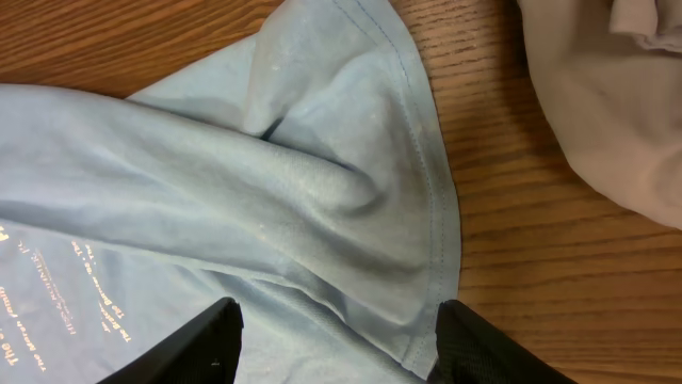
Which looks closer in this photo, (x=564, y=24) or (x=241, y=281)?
(x=564, y=24)

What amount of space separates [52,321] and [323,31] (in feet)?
1.079

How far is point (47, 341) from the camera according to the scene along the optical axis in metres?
0.300

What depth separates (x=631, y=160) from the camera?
116mm

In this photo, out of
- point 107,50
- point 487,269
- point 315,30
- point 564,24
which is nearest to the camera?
point 564,24

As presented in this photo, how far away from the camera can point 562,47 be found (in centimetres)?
10.2

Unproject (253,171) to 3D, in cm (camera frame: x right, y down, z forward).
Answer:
(-4.6, -1.0, 18.6)

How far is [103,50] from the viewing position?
21.2 cm

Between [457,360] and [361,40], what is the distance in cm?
13.4

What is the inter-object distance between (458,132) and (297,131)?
8.1 centimetres

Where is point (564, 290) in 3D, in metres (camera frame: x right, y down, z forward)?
(0.113, 0.050, 0.170)

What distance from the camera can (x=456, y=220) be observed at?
0.577 feet

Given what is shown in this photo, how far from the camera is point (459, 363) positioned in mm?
80

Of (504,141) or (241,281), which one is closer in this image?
(504,141)

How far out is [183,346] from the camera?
65mm

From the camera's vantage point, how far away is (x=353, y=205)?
0.178m

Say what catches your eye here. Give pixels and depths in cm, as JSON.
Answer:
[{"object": "beige cloth", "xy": [607, 96], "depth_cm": 10.5}]

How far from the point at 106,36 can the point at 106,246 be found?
13.9 cm
